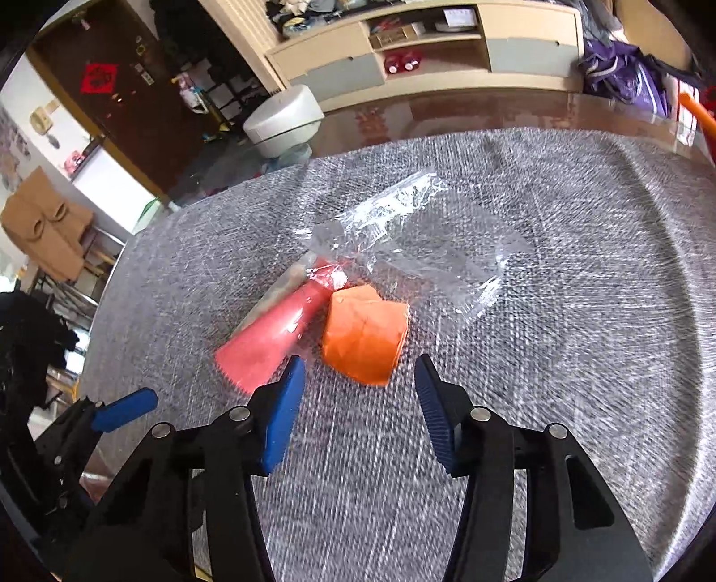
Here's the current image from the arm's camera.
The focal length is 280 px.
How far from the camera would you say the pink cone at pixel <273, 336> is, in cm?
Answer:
The z-distance from the camera to the pink cone at pixel <273, 336> is 14.8 cm.
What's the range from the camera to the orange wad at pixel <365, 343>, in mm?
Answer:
The camera is separated from the orange wad at pixel <365, 343> by 131 mm.
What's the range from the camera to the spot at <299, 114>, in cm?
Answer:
In camera coordinates, the spot at <299, 114> has a depth of 92.1 cm.
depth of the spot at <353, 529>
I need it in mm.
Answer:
The estimated depth of the spot at <353, 529> from the camera is 107 mm.
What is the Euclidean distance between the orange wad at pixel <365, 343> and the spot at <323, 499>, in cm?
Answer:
The 3D distance between the orange wad at pixel <365, 343> and the spot at <323, 499> comes to 9.3 cm.
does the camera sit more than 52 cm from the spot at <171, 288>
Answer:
No
